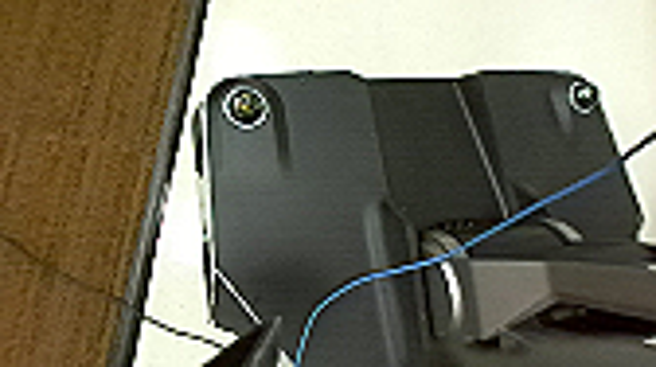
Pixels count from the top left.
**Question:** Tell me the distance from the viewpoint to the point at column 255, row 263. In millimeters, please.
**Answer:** 398 millimeters

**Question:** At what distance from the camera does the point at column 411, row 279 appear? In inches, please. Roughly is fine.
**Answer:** 15 inches

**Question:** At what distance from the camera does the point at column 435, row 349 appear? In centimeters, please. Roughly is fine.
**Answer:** 35 centimeters

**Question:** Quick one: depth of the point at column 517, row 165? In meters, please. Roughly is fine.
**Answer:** 0.52 meters

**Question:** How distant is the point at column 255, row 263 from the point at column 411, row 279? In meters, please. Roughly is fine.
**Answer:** 0.17 meters

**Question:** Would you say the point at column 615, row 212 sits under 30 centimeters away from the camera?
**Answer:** no

